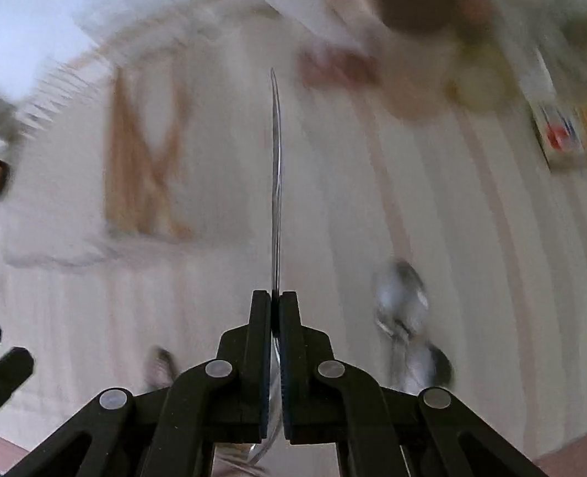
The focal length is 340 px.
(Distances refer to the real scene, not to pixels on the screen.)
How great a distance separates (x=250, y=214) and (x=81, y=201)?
0.675 feet

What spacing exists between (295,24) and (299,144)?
0.465ft

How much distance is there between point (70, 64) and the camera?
1.025 feet

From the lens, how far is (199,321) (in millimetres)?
265

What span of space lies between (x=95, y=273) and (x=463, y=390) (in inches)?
13.53

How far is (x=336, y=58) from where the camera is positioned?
0.816 ft

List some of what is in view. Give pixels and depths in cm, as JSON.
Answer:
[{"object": "metal spoon", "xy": [275, 171], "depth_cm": 26.9}]

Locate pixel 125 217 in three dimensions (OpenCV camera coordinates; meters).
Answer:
(-0.162, -0.019, 0.301)

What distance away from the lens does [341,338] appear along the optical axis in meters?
0.239

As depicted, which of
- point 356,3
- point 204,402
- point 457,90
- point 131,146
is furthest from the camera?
point 131,146

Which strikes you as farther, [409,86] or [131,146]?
[131,146]

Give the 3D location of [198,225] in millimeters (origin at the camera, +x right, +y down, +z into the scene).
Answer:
(-80, -10, 281)

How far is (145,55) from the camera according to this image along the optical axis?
328mm

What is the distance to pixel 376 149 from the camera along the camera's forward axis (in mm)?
259

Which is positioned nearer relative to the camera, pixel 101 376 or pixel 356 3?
pixel 356 3

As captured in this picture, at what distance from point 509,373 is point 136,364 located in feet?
1.019

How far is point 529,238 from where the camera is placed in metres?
0.219

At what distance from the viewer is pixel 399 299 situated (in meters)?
0.235
